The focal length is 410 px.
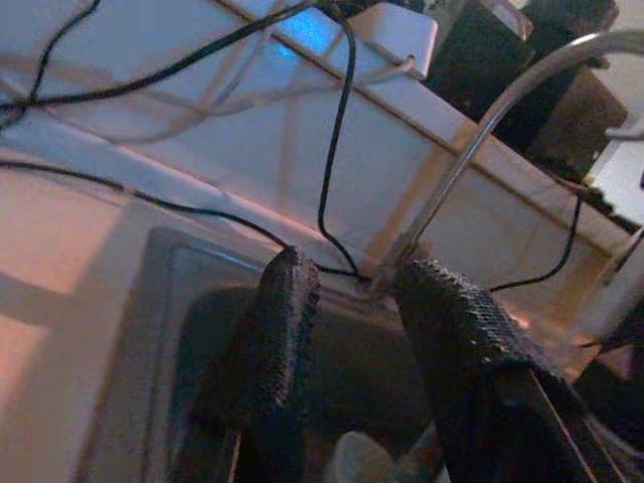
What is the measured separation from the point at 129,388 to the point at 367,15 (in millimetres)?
358

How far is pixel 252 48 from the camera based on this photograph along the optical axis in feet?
1.177

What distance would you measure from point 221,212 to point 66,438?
0.284m

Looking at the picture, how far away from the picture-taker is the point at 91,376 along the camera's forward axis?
187mm

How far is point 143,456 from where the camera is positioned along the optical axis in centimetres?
16.5

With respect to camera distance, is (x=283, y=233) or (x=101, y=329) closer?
(x=101, y=329)

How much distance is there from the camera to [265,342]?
0.218 feet

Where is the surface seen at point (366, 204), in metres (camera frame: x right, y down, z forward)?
(0.050, -0.041, 0.478)

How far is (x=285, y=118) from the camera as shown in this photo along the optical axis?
1.326 ft

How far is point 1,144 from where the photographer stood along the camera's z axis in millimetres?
321

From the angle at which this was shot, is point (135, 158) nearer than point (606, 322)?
Yes

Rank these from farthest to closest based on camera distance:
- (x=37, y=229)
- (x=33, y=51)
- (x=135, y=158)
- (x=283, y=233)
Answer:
(x=283, y=233) > (x=135, y=158) > (x=33, y=51) > (x=37, y=229)

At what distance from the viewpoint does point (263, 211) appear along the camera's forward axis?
17.43 inches

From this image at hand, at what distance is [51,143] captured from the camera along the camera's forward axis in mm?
346

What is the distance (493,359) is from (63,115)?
0.397m

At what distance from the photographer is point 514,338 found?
0.065m

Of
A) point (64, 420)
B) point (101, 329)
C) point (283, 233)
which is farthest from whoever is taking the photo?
point (283, 233)

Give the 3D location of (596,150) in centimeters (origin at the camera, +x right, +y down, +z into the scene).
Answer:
(38.5, -12.7, 57.1)

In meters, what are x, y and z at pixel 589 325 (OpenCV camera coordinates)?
(0.362, 0.117, 0.550)

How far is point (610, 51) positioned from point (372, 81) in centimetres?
20.3

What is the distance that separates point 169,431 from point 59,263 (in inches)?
5.23

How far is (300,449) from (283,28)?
1.214 ft

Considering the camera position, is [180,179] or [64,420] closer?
[64,420]
